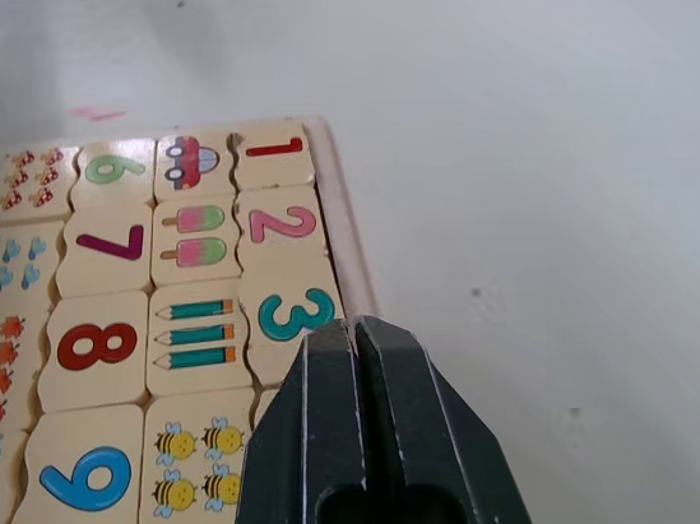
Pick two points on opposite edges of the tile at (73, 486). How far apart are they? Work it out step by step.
Physical size ≈ 2.7 cm
Edges: (26, 484), (138, 489)
Size in the image = √((138 - 26)² + (489 - 484)²) = 112 px
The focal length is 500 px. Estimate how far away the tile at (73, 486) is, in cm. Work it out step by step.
Depth = focal length · physical size / size in the image = 500 · 2.7 / 112 = 12.1 cm
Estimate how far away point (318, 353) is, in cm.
7.7
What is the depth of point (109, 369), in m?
0.131
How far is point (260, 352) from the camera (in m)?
0.133
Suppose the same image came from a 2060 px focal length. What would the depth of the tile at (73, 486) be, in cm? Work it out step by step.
Depth = focal length · physical size / size in the image = 2060 · 2.7 / 112 = 49.7 cm
